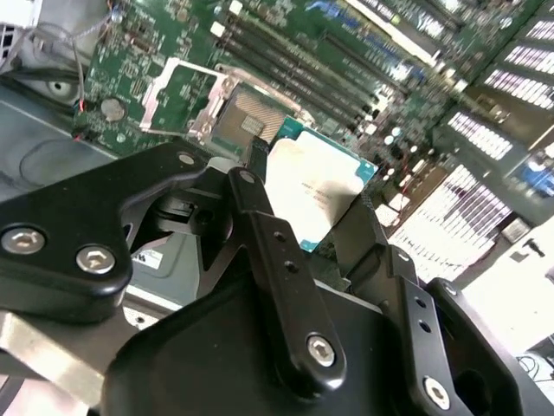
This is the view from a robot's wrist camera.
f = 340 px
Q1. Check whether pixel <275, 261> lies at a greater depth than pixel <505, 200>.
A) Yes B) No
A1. B) No

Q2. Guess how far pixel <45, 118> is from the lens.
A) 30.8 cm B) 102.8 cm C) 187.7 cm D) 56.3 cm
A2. A) 30.8 cm

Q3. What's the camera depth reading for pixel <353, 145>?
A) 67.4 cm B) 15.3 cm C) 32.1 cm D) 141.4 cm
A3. C) 32.1 cm

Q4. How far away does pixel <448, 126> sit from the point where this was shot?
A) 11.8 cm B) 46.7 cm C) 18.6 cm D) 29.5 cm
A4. D) 29.5 cm

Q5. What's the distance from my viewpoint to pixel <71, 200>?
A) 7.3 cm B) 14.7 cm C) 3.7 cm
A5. A) 7.3 cm

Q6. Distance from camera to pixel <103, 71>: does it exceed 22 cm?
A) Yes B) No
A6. A) Yes

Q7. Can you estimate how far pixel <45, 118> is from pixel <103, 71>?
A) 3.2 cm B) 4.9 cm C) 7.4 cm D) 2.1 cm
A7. C) 7.4 cm

